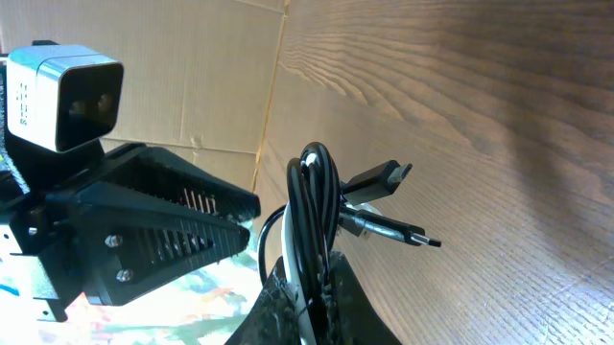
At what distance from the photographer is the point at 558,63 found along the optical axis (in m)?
0.171

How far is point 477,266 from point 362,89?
240 mm

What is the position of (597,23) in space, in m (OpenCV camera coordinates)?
(0.149, -0.075, 0.157)

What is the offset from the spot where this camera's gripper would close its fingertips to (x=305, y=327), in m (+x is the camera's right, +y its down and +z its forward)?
(0.001, 0.003, -0.019)

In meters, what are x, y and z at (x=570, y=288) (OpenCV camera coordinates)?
(0.135, 0.060, 0.157)

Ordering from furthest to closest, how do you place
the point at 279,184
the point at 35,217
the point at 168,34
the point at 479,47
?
the point at 168,34
the point at 279,184
the point at 479,47
the point at 35,217

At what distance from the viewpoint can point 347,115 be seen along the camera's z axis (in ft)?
1.333

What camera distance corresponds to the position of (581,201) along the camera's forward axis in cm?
15.5

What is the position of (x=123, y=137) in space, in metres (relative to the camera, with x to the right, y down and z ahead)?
(-0.463, -0.086, 0.793)

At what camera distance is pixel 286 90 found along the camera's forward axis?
700 mm

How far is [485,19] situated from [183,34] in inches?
27.39

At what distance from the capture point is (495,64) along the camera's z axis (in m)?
0.209

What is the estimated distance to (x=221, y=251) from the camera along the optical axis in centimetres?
15.7

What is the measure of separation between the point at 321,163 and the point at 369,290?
25.2 cm

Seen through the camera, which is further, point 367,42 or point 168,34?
point 168,34

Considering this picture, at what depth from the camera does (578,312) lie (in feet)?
0.501

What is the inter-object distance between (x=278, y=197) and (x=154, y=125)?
0.394 metres

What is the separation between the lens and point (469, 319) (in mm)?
209

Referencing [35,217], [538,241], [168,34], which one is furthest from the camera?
[168,34]

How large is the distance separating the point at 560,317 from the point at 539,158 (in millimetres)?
85

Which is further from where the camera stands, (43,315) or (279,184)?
(279,184)

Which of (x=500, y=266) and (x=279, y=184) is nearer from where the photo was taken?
(x=500, y=266)

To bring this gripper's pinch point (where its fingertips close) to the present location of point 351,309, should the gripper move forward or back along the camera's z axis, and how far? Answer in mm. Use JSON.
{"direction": "back", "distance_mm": 33}

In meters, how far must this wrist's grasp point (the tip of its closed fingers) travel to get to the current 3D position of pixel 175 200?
0.124

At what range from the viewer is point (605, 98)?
150 mm

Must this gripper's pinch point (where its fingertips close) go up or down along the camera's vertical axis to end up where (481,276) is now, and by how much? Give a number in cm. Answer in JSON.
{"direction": "down", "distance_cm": 3.5}

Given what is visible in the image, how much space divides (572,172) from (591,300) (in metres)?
0.063
